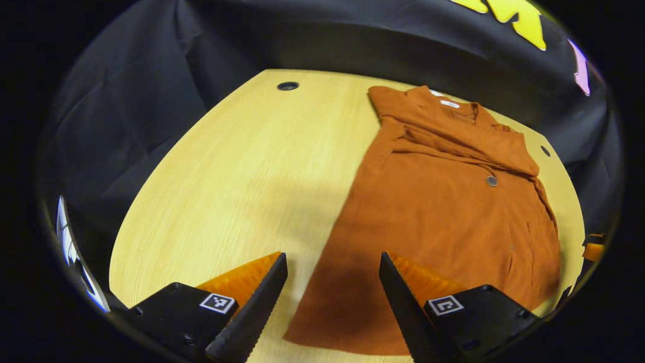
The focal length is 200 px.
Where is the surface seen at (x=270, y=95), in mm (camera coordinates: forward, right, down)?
(351, -108, -195)

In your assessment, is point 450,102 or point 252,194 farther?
point 450,102

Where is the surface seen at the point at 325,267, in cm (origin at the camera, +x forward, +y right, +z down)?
(16.8, 0.1, 9.2)

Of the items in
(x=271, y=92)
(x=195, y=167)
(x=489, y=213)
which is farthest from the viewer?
(x=271, y=92)

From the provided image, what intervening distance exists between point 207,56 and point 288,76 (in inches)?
9.03

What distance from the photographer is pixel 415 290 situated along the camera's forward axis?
3.12 inches

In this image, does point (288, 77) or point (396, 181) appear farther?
point (288, 77)

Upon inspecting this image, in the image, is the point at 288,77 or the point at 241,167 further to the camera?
the point at 288,77

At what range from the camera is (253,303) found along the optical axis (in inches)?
2.86

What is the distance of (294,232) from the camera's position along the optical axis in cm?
19.3

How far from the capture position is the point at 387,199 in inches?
8.17

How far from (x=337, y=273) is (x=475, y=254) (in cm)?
15.7

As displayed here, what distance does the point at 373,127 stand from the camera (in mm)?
280

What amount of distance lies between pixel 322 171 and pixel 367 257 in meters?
0.122

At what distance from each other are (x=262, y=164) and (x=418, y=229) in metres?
0.208

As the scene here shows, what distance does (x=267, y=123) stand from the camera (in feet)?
0.973

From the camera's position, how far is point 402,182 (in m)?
0.219

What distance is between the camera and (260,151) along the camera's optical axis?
10.27 inches

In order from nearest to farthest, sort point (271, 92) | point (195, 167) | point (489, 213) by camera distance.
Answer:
1. point (489, 213)
2. point (195, 167)
3. point (271, 92)

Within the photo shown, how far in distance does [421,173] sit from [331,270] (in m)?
0.169

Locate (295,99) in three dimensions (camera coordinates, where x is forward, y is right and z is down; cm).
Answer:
(33.4, -5.3, -17.2)

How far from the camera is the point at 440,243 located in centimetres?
17.2

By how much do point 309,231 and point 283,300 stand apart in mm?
85
